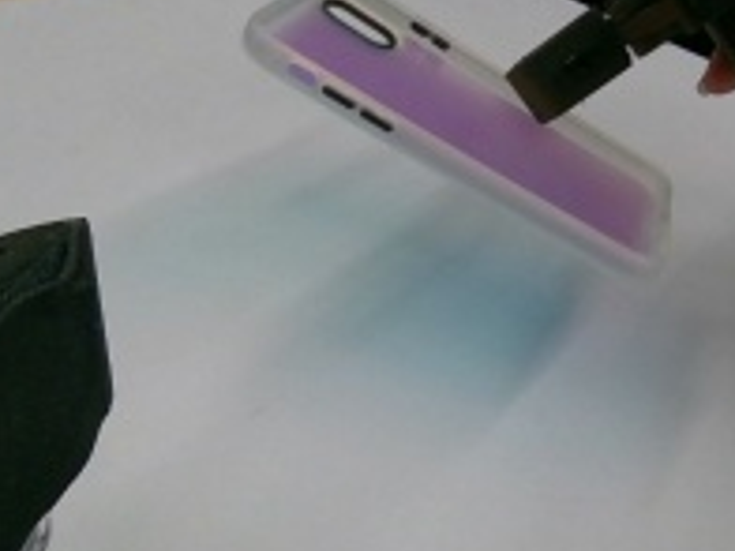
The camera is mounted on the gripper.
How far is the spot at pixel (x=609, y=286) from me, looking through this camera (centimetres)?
I'd estimate 34.6 cm.
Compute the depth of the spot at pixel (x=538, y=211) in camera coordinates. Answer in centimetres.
Its depth is about 24.6 cm.
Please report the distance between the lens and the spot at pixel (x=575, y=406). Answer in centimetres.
28.8 cm, roughly.
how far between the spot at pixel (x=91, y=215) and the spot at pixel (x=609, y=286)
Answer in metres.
roughly 0.215 m
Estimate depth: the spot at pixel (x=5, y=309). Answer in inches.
The spot at pixel (x=5, y=309) sits about 3.2 in away.
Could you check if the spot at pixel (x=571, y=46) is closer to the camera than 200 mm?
No
